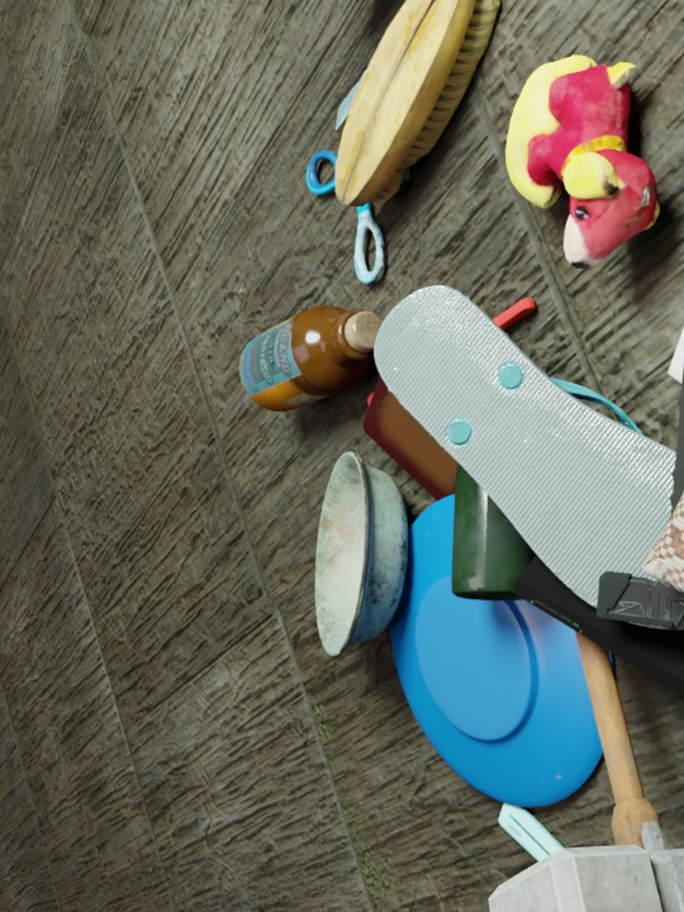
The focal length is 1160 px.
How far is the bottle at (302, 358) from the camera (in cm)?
90.5
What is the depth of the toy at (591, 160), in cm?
66.1
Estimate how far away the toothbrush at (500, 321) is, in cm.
82.7
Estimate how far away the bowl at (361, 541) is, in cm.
88.6
